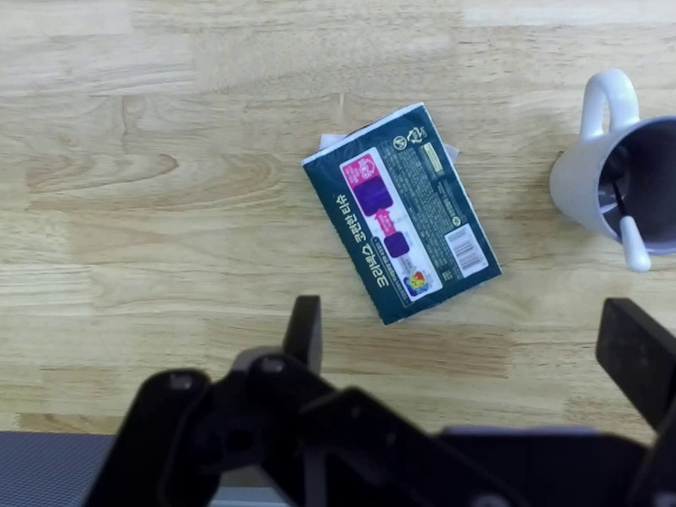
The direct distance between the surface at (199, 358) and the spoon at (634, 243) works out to 0.39 m.
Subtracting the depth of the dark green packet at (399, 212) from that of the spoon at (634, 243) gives -0.13 m.
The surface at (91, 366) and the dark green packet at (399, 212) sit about 0.34 m from each other.
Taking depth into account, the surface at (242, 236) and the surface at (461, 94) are 0.23 m apart.
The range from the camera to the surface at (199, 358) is 0.50 m.
